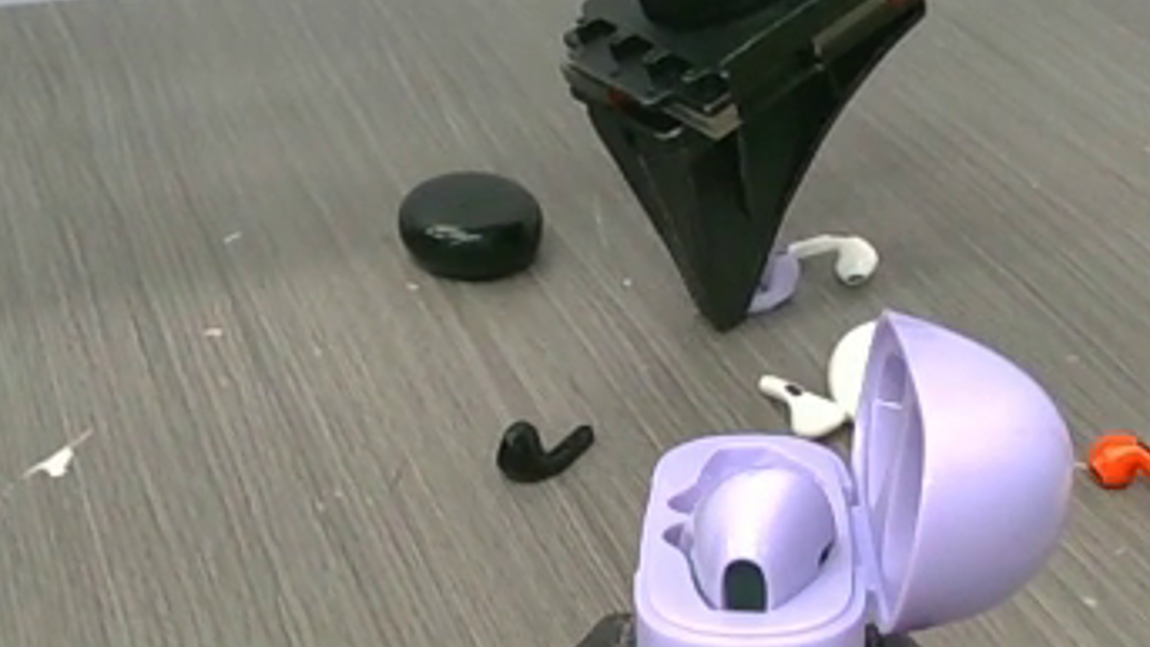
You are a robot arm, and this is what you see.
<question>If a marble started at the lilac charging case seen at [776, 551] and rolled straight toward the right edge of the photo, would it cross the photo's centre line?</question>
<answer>No.</answer>
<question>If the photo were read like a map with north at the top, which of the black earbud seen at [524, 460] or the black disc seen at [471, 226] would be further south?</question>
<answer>The black earbud.</answer>
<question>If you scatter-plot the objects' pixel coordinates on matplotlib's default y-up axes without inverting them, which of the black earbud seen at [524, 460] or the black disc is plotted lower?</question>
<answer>The black disc.</answer>
